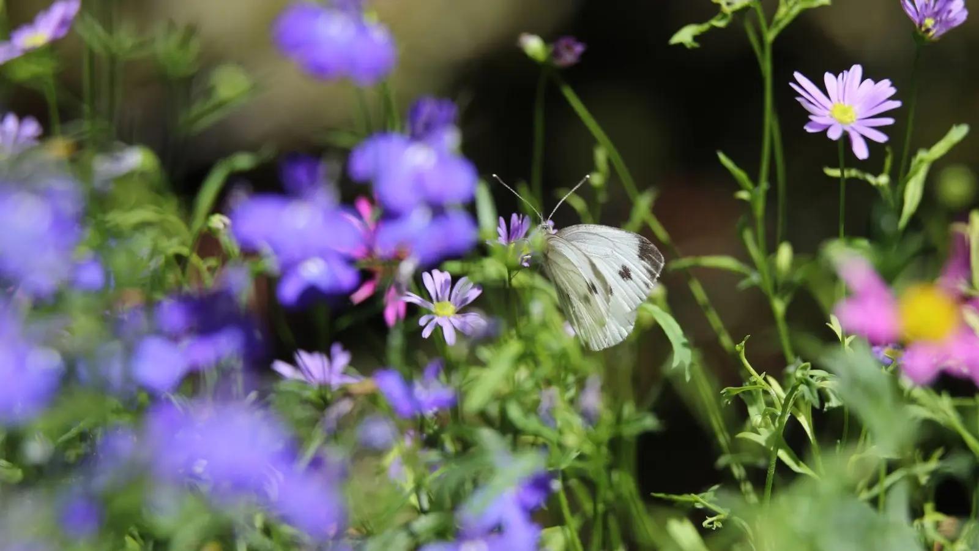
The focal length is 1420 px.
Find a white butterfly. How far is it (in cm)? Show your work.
Pixel: (597, 275)
Edge pixels: (495, 174), (631, 332)
Size in the image = sqrt((631 - 495)^2 + (332 - 174)^2) = 208 px
Physical size ≈ 4.4 cm
Depth = focal length * physical size / size in the image = 1420 * 4.4 / 208 = 30.0 cm
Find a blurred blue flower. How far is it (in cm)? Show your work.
Pixel: (303, 234)
Edge pixels: (283, 162), (338, 293)
Size in the image = sqrt((338 - 283)^2 + (293 - 162)^2) = 142 px
Physical size ≈ 3.0 cm
Depth = focal length * physical size / size in the image = 1420 * 3.0 / 142 = 30.0 cm
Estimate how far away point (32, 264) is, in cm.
27.6
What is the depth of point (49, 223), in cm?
30.0
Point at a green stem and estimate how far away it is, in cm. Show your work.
Pixel: (650, 217)
Edge pixels: (554, 71), (734, 352)
Size in the image = sqrt((734 - 554)^2 + (352 - 71)^2) = 334 px
Physical size ≈ 7.1 cm
Depth = focal length * physical size / size in the image = 1420 * 7.1 / 334 = 30.2 cm
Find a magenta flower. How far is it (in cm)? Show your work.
Pixel: (376, 264)
Edge pixels: (358, 197), (391, 327)
Size in the image = sqrt((391 - 358)^2 + (327 - 197)^2) = 134 px
Physical size ≈ 2.8 cm
Depth = focal length * physical size / size in the image = 1420 * 2.8 / 134 = 29.7 cm
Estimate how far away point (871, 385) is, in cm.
19.8
